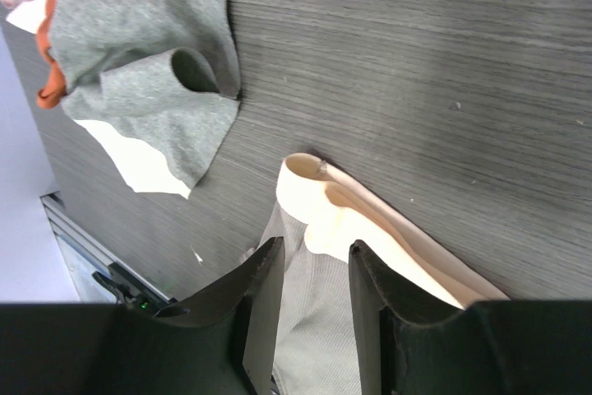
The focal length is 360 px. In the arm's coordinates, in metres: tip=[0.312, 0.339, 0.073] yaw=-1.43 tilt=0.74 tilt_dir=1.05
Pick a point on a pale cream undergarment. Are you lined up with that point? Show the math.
Pale cream undergarment: pixel (329, 202)
Going straight down, the gripper lands at: (379, 197)
Error right in the picture ≈ -0.022 m
Error up in the picture ≈ -0.003 m
Picture right, in the arm's axes = (cos(yaw), sin(yaw)) = (cos(-1.43), sin(-1.43)) = (0.140, -0.990)
Picture up, in the arm's axes = (-sin(yaw), cos(yaw)) = (0.990, 0.140)
Move = error right × picture right + error up × picture up = -0.022 × (0.140, -0.990) + (-0.003) × (0.990, 0.140) = (-0.006, 0.021) m
Target = tip + move = (0.312, 0.339) + (-0.006, 0.021) = (0.306, 0.360) m
Distance to move = √((-0.006)² + 0.021²) = 0.022 m
Lined up (within 0.02 m)? 0.022 ≥ 0.02, so no
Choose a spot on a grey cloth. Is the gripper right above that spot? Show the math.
Grey cloth: pixel (154, 65)
Going straight down, the gripper lands at: (379, 197)
Error right in the picture ≈ -0.111 m
Error up in the picture ≈ 0.065 m
Picture right, in the arm's axes = (cos(yaw), sin(yaw)) = (cos(-1.43), sin(-1.43)) = (0.140, -0.990)
Picture up, in the arm's axes = (-sin(yaw), cos(yaw)) = (0.990, 0.140)
Move = error right × picture right + error up × picture up = -0.111 × (0.140, -0.990) + 0.065 × (0.990, 0.140) = (0.049, 0.119) m
Target = tip + move = (0.312, 0.339) + (0.049, 0.119) = (0.361, 0.458) m
Distance to move = √(0.049² + 0.119²) = 0.129 m
Lined up (within 0.02 m)? 0.129 ≥ 0.02, so no
